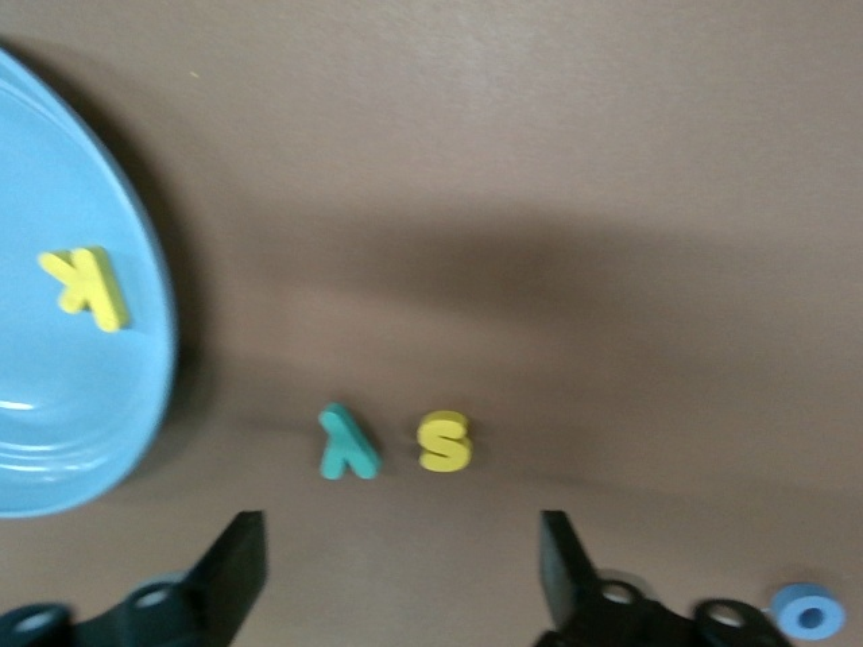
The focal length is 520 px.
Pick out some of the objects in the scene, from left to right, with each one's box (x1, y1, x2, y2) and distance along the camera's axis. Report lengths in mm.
blue plate: [0, 51, 177, 518], 221 mm
yellow letter K: [38, 247, 128, 333], 197 mm
blue ring: [771, 584, 845, 640], 221 mm

